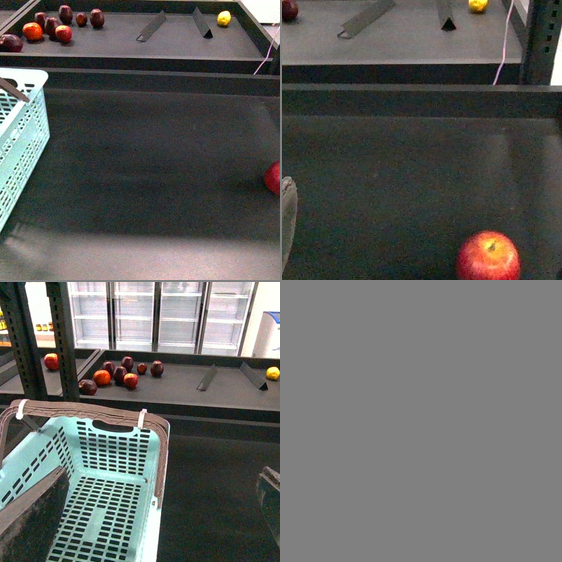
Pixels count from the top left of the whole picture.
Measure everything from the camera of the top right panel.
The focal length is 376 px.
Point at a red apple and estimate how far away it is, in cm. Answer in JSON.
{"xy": [487, 265], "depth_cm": 46.0}
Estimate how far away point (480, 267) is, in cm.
46.3
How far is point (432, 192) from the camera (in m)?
0.64
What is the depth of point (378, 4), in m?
1.39
